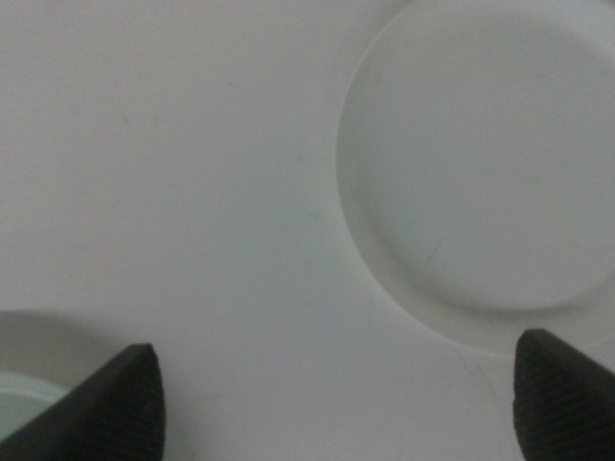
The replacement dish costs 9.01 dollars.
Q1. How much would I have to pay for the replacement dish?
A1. 9.01 dollars

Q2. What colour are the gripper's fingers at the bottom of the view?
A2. black or very dark grey

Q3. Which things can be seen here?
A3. a plate, a pale rounded object, two dark gripper fingers, a pale surface

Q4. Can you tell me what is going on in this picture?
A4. A robot gripper's fingers are over a pale surface holding a round plate, with part of a pale, curved object in the lower left corner.

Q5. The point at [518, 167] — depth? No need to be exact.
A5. Roughly 29 centimeters.

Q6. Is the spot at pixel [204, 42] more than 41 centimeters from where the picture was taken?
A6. No.

